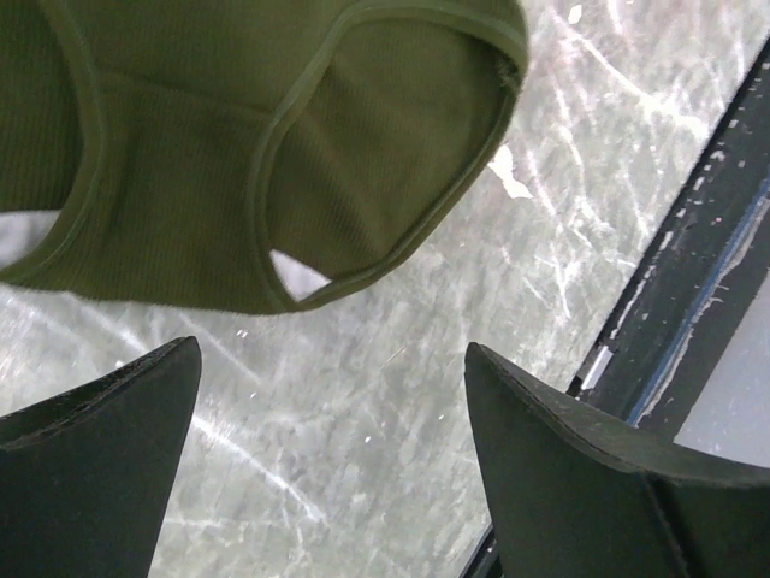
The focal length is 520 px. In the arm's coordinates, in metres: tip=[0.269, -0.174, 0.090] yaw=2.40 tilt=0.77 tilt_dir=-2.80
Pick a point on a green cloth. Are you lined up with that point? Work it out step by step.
Green cloth: at (227, 131)
Where the gripper would land if lowered straight down: (265, 298)
Error right in the image ≈ -0.013 m
Error up in the image ≈ 0.065 m
Image right, in the arm's axes = (cos(yaw), sin(yaw)) = (cos(2.40), sin(2.40)) = (-0.737, 0.675)
Image up, in the arm's axes = (-sin(yaw), cos(yaw)) = (-0.675, -0.737)
Move = error right * image right + error up * image up = -0.013 * (-0.737, 0.675) + 0.065 * (-0.675, -0.737) = (-0.034, -0.057) m
Target = tip + move = (0.269, -0.174) + (-0.034, -0.057) = (0.235, -0.231) m
Length of the move = sqrt((-0.034)^2 + (-0.057)^2) = 0.066 m
Lined up (within 0.02 m)? 0.066 >= 0.02, so no
